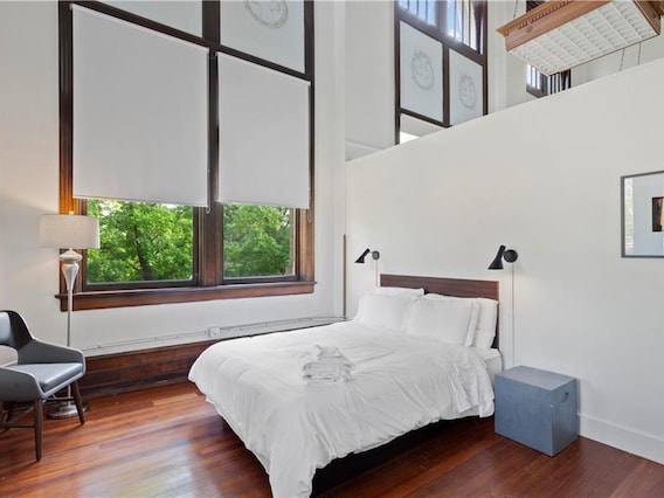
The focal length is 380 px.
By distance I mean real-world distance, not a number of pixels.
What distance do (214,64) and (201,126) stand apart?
681 millimetres

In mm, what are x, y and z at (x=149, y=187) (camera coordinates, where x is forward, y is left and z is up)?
(3498, 1716, 574)

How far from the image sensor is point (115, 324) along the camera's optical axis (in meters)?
3.37

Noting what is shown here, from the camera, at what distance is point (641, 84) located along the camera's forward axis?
238 centimetres

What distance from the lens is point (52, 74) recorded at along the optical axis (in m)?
3.07

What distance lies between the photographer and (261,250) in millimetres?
4342

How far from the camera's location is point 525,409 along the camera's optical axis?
247 centimetres

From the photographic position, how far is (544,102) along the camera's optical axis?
284 cm

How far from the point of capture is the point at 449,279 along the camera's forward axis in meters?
3.55

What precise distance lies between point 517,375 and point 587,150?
163 cm

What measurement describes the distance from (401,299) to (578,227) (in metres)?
1.58

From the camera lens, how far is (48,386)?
7.75 ft

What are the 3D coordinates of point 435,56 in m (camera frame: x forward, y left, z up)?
(5.75, -1.57, 2.92)

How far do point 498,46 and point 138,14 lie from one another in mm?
5750

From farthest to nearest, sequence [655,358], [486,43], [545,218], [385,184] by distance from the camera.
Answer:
[486,43]
[385,184]
[545,218]
[655,358]

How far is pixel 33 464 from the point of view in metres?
2.23

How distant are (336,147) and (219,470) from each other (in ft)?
12.3

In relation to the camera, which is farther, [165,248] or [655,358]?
[165,248]

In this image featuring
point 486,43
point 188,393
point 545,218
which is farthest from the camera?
point 486,43

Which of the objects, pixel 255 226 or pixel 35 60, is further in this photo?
pixel 255 226

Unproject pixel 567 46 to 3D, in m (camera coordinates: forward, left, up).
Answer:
(2.73, -1.69, 1.45)

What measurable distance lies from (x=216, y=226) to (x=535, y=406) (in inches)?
126

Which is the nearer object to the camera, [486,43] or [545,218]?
[545,218]
